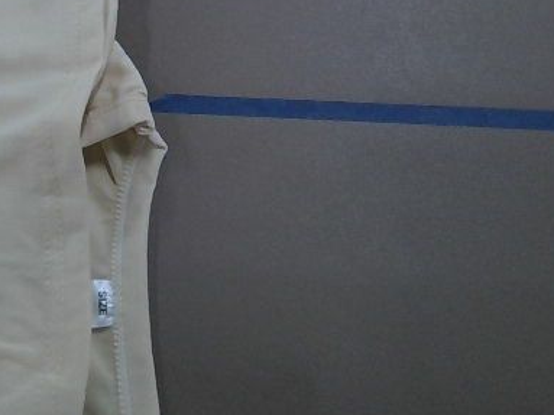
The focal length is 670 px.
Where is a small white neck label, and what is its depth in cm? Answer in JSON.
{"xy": [103, 291], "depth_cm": 28.8}
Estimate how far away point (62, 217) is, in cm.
29.1
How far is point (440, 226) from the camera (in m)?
0.291
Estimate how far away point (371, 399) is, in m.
0.269
